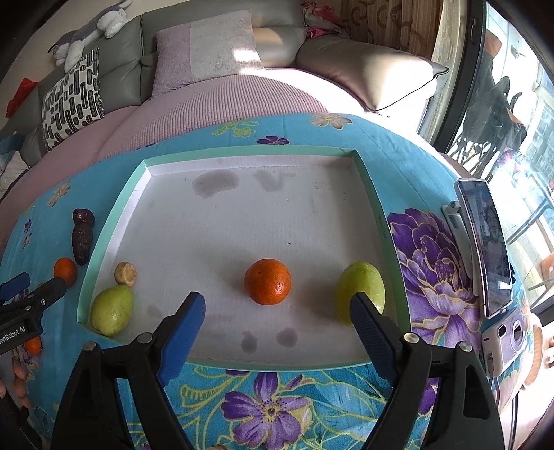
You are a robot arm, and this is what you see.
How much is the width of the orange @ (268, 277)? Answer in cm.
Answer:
approximately 3.5 centimetres
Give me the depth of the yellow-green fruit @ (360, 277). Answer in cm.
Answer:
approximately 14.1 centimetres
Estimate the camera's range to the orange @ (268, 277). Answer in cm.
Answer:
approximately 14.9 centimetres
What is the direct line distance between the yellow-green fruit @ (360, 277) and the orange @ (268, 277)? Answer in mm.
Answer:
approximately 66 millimetres
